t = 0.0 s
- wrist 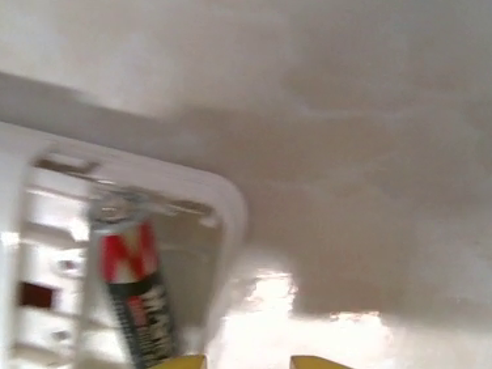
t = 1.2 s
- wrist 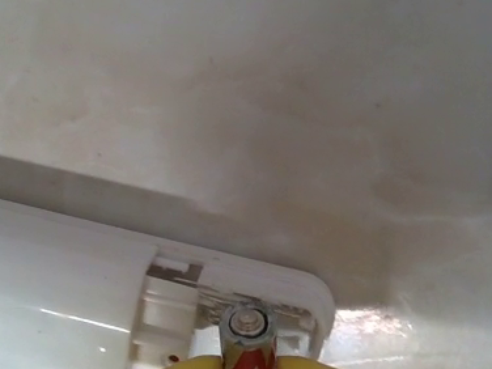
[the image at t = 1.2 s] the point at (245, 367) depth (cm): 8.5
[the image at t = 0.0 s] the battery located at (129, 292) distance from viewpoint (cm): 8.8
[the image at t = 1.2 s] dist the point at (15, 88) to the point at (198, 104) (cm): 3.6
